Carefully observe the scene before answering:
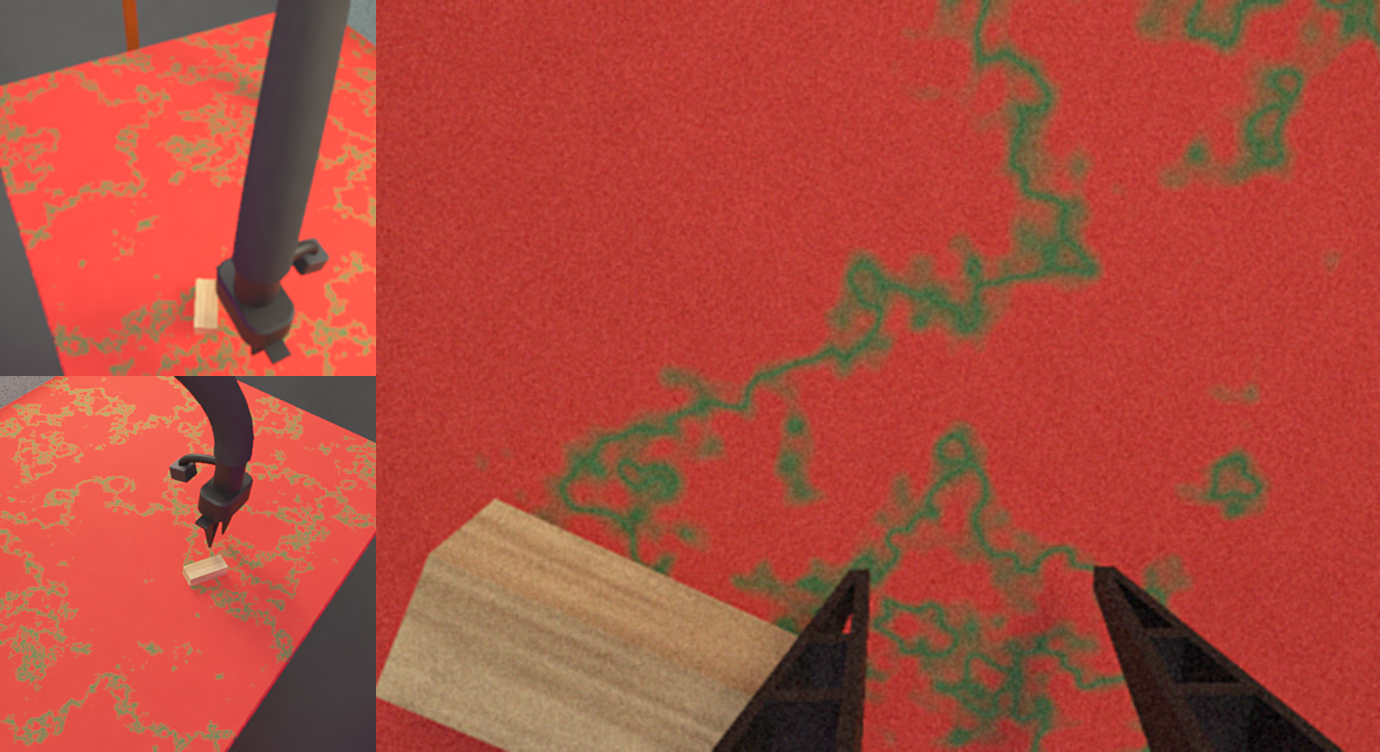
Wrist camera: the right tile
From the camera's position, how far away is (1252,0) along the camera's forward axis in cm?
11.2

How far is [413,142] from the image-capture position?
12.3 cm

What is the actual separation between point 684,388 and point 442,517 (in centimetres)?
5.1

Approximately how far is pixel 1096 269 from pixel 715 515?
0.254ft

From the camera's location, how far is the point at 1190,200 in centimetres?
12.0

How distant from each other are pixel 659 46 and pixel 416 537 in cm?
9.6

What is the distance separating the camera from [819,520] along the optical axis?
138 millimetres

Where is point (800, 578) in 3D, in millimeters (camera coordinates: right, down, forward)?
(-14, 37, 142)

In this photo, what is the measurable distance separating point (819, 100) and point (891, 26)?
0.015 m

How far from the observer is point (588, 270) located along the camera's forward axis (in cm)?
12.8

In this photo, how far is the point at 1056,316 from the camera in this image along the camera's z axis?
0.414 ft

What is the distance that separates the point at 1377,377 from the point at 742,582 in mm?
114

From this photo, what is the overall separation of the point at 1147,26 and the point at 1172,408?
6.0 cm

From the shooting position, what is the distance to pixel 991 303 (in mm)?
126

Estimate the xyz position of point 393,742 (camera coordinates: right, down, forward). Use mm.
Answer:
(-94, 71, 156)

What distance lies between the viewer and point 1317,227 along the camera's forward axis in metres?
0.120

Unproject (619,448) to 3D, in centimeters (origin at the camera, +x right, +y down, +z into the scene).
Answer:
(-4.4, 1.2, 13.6)

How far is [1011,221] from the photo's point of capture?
4.81 inches
